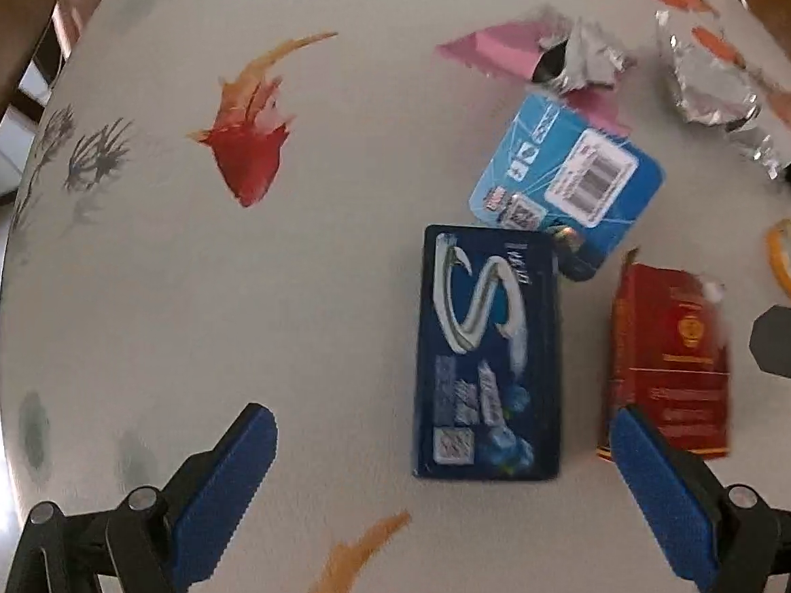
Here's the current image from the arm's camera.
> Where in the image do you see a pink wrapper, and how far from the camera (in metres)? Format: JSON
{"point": [497, 49], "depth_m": 0.139}
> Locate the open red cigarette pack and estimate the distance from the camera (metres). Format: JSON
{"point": [670, 365], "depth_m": 0.137}
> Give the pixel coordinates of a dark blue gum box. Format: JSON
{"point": [486, 351]}
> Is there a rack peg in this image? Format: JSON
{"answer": false}
